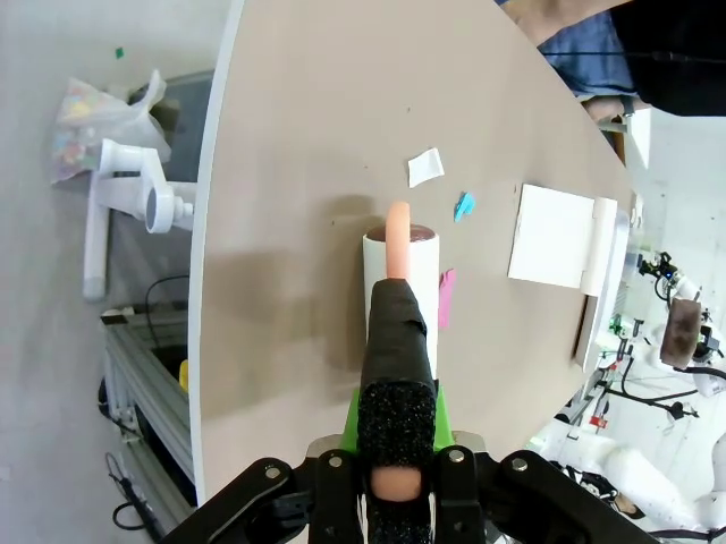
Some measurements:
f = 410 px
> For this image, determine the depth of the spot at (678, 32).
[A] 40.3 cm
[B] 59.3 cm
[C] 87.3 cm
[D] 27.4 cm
[A] 40.3 cm
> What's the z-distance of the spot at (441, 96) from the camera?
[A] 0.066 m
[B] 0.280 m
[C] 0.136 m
[B] 0.280 m
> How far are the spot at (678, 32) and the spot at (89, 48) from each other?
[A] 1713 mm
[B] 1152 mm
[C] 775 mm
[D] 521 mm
[B] 1152 mm
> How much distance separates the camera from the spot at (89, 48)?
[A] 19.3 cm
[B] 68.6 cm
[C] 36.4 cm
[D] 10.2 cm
[B] 68.6 cm
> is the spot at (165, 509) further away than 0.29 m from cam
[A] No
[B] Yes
[B] Yes
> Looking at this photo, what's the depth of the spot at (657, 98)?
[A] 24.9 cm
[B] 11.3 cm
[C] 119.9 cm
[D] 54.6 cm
[D] 54.6 cm
